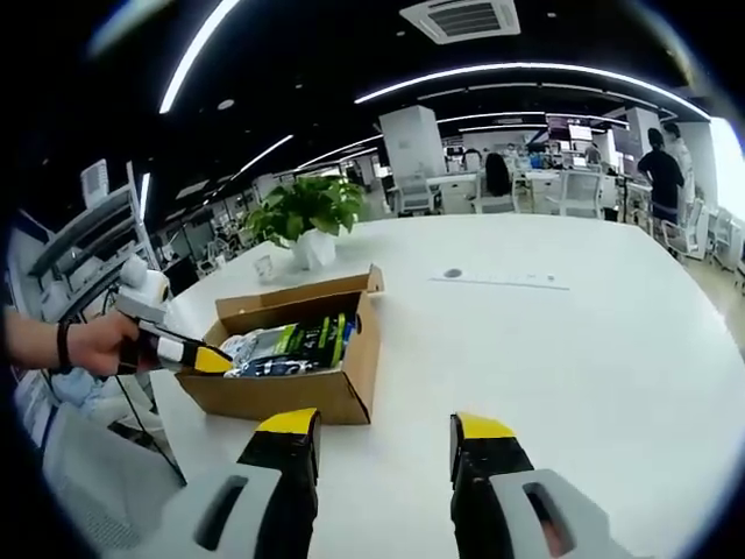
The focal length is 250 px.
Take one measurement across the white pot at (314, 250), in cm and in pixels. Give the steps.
Real size ~ 13.7 cm
Opposite edges: (294, 256), (334, 242)
Size in pixels = sqrt((334 - 294)**2 + (256 - 242)**2) = 42 px
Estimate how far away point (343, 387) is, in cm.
21.5
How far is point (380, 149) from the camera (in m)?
5.141
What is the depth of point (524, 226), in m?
0.711
